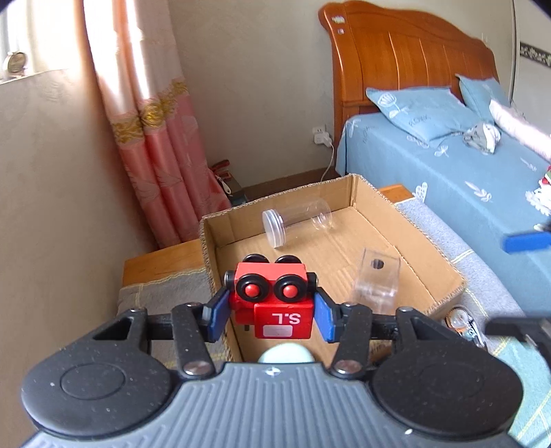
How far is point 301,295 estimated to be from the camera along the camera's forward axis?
130 millimetres

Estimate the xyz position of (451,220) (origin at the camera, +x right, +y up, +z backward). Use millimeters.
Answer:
(580, 36, -682)

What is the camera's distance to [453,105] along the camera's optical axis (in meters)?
1.02

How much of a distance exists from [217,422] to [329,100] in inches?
57.26

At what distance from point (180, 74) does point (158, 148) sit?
18.29 inches

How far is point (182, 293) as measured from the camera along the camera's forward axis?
0.34 metres

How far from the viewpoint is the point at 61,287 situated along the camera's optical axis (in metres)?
0.22

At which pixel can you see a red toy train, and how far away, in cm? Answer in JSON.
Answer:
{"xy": [273, 298], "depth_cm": 13.4}

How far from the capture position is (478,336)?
0.743 ft

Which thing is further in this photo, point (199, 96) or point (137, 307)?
point (199, 96)

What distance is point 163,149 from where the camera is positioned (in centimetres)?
50.6

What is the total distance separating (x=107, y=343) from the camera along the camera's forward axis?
0.06 meters

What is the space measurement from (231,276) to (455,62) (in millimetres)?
1926

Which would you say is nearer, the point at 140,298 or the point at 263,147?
the point at 140,298

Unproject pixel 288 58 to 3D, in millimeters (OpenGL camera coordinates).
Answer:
(81, 841, -1044)

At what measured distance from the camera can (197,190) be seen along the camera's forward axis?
70.5 centimetres

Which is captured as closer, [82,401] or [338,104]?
[82,401]

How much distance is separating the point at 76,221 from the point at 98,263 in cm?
7.8
